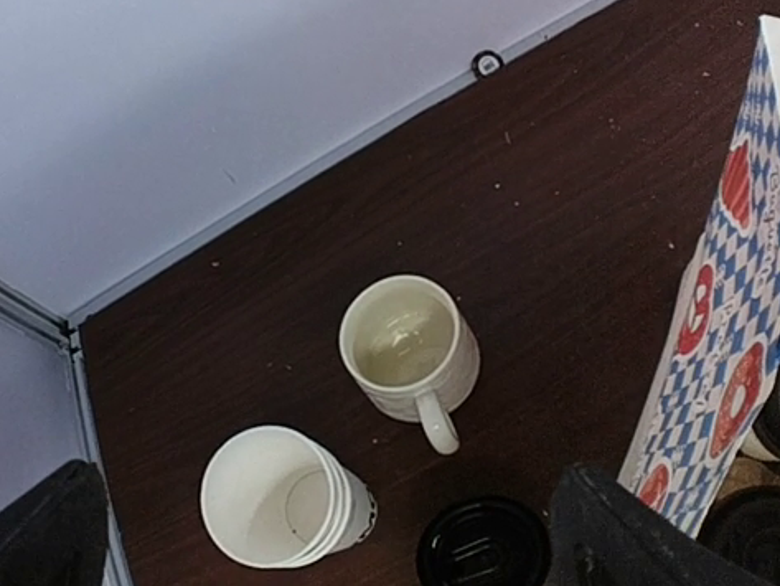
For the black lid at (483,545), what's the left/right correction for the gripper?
Right by 10.6 cm.
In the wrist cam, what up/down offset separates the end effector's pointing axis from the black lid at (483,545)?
Down by 25.1 cm.
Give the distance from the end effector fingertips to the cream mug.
37.3 cm.
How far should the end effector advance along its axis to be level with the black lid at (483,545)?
13.9 cm.
